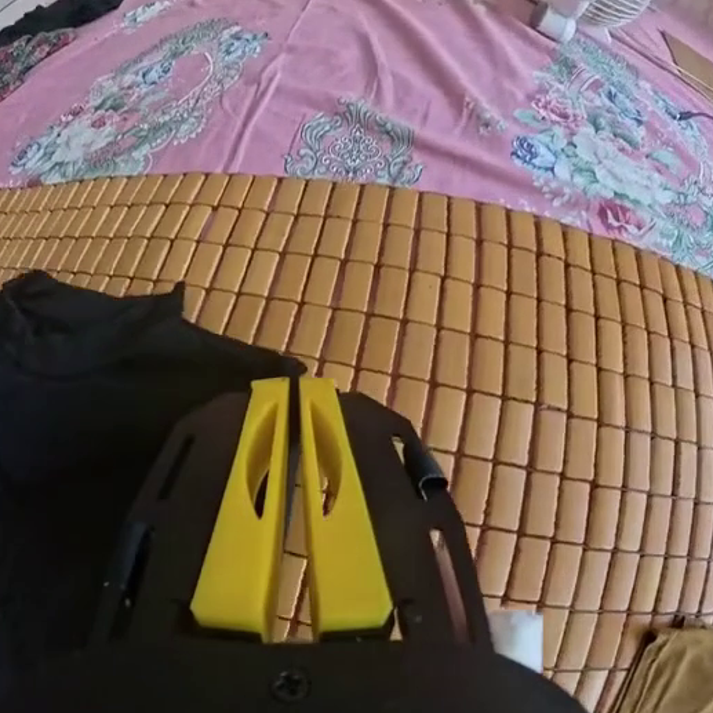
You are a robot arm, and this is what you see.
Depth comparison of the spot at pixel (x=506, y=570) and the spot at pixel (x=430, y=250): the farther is the spot at pixel (x=430, y=250).
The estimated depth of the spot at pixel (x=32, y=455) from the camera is 0.219 m.
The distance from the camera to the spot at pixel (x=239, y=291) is 0.271 m.
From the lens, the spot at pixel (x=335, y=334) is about 0.257 m away.
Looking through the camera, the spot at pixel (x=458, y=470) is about 0.226 m away.
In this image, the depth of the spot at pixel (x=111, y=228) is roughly 0.299 m.
